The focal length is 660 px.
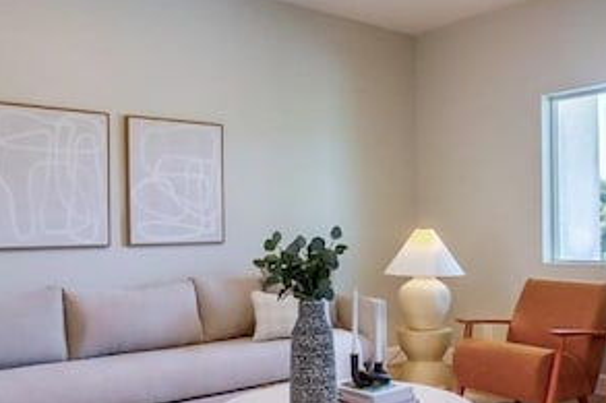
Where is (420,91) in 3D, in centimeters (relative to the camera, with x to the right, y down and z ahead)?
(102, -93, 554)

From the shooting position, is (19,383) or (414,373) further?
(414,373)

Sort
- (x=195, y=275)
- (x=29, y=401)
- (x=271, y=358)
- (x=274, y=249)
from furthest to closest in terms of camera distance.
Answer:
(x=195, y=275) → (x=271, y=358) → (x=29, y=401) → (x=274, y=249)

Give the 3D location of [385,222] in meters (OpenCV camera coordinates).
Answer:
(0.70, 0.17, 5.36)

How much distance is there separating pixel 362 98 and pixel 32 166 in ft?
8.15

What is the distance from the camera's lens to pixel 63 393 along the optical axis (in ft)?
10.2

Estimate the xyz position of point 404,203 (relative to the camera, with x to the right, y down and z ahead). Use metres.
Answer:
(0.87, 0.02, 5.48)

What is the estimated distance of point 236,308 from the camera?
4199 millimetres

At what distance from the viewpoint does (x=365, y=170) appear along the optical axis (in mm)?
5277

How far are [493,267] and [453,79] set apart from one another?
5.08ft

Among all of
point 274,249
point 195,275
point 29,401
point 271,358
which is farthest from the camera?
point 195,275

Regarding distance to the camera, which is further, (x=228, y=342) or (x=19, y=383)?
(x=228, y=342)

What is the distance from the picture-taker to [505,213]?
4.80m

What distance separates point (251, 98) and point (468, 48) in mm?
1771

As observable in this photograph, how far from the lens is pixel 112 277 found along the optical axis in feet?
13.7

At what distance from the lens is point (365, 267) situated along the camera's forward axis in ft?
17.1

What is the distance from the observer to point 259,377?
3703 mm

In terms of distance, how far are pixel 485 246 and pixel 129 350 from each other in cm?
267

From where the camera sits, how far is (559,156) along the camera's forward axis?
15.1 ft

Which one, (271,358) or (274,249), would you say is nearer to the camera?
(274,249)

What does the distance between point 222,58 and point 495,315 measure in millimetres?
2712

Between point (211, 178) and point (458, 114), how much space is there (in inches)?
80.0

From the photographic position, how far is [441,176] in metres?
5.33
